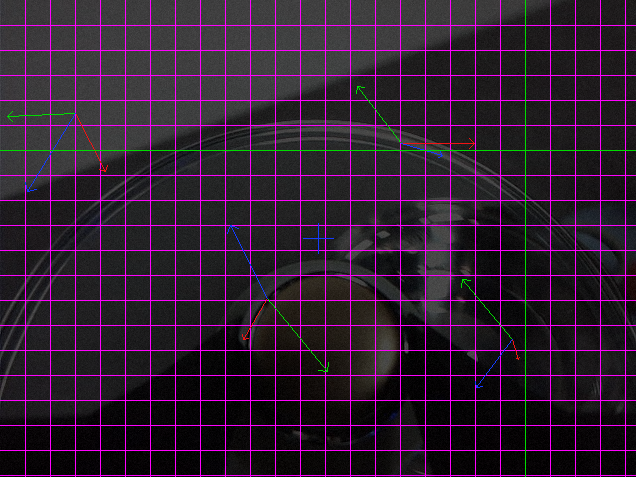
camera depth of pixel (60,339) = 22.4 inches
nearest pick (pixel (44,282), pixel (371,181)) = pixel (44,282)
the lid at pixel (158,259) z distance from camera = 24.9 inches
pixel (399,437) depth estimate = 4.5 inches
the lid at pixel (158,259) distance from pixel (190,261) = 1.9 inches
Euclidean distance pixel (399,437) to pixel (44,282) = 4.8 inches
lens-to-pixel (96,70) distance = 26.6 inches
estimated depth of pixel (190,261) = 24.5 inches
